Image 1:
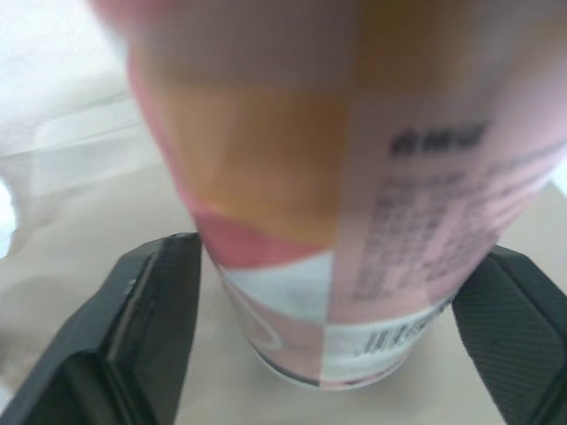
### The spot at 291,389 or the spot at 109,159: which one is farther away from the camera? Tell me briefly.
That would be the spot at 109,159.

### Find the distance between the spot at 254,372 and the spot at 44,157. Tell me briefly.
It comes to 14.2 centimetres.

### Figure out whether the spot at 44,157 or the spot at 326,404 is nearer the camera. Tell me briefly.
The spot at 326,404 sits closer.

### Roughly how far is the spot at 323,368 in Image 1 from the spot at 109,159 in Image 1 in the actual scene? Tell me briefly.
The distance is about 12.9 centimetres.

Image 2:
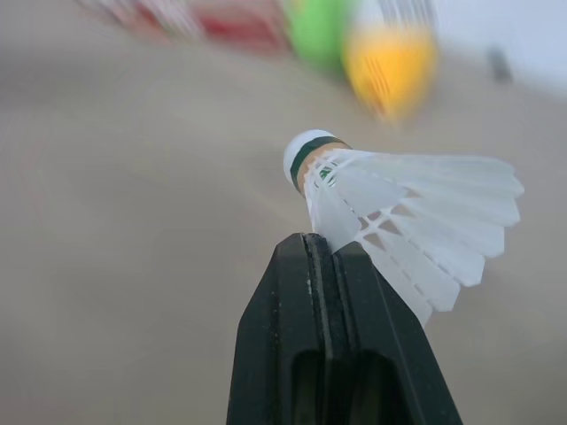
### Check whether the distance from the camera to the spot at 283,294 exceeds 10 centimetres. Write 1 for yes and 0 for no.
0

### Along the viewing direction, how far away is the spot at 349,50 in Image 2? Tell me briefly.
Roughly 27.0 centimetres.

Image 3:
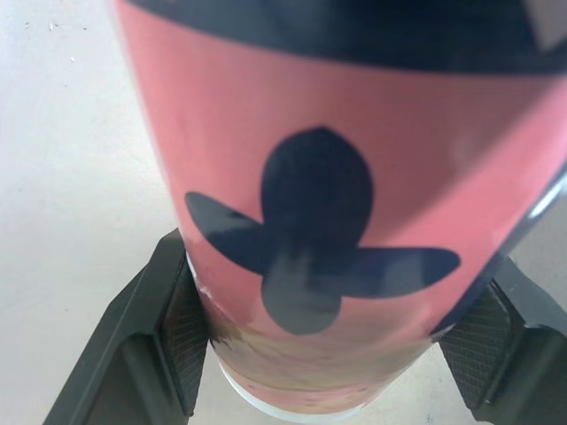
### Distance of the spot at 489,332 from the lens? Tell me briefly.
The spot at 489,332 sits about 6.4 centimetres away.

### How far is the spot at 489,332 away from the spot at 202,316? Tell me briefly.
About 5.6 centimetres apart.

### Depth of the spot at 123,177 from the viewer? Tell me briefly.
Maybe 13.5 centimetres.

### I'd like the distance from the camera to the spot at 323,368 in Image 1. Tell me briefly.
Its depth is about 7.4 centimetres.

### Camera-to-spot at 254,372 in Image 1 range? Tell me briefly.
8.4 centimetres or so.

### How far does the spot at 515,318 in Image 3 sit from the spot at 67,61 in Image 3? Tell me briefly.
I get 17.5 centimetres.

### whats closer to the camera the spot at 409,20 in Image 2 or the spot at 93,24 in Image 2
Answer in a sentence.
It looks like the spot at 409,20 in Image 2 is nearer.

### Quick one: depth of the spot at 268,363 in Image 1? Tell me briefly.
Looks like 8.3 centimetres.

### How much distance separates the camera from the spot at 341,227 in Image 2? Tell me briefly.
I'd say 9.5 centimetres.

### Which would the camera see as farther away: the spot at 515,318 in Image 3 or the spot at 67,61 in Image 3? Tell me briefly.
Farther: the spot at 67,61 in Image 3

